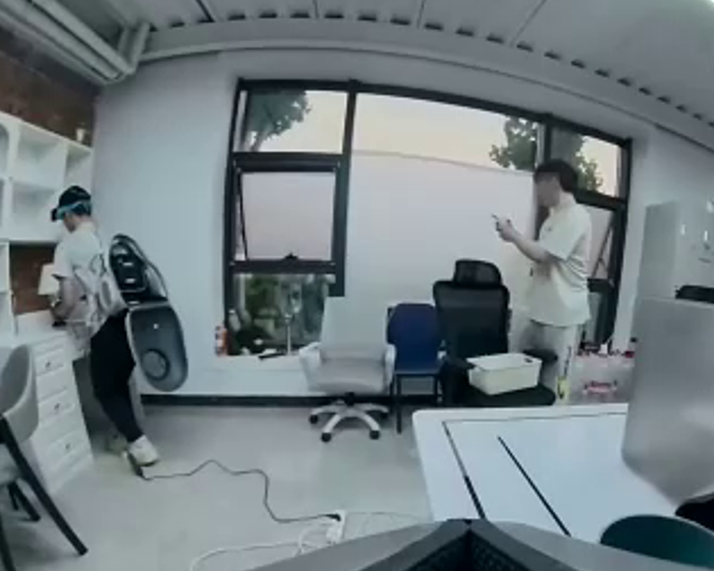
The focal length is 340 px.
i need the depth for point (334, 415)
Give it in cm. 234.0
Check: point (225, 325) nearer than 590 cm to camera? Yes
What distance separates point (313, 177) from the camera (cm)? 283.7
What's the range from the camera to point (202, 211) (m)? 2.598
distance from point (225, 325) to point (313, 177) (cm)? 134.7
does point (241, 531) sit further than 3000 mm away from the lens No
